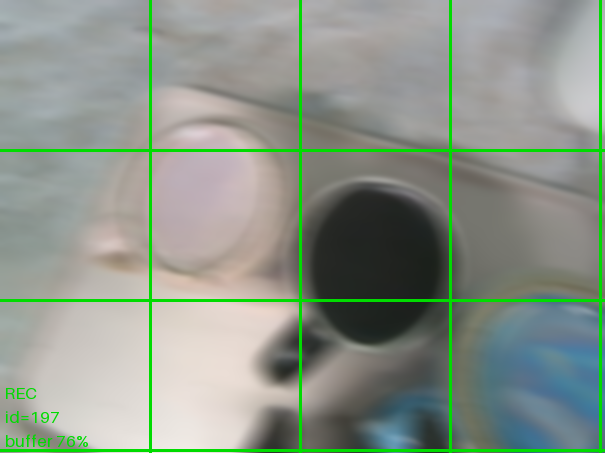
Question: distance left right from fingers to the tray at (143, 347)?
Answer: 14.8 centimetres left

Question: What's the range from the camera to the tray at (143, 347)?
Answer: 27.8 centimetres

